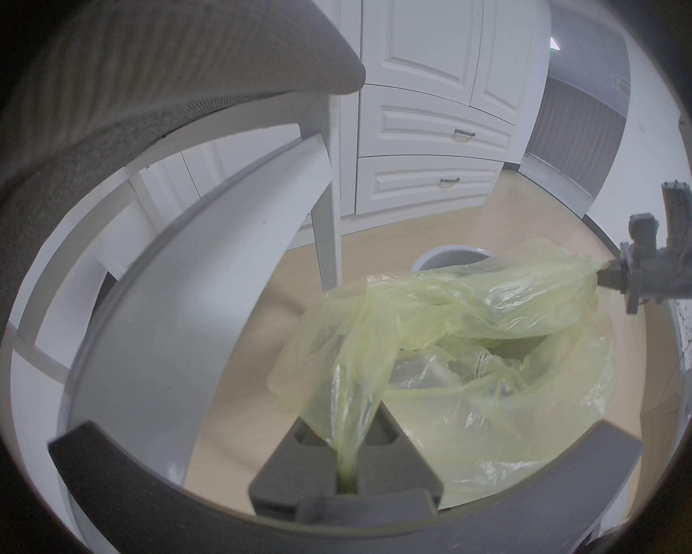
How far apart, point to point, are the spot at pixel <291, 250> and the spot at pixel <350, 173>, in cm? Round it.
Approximately 30 centimetres

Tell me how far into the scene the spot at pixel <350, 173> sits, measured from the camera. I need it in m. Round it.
Approximately 0.47 metres

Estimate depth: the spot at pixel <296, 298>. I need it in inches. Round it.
Approximately 19 inches

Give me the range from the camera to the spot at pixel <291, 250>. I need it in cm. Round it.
Approximately 60 centimetres

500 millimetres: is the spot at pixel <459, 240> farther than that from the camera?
Yes

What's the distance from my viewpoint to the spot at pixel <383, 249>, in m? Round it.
Approximately 0.60 metres

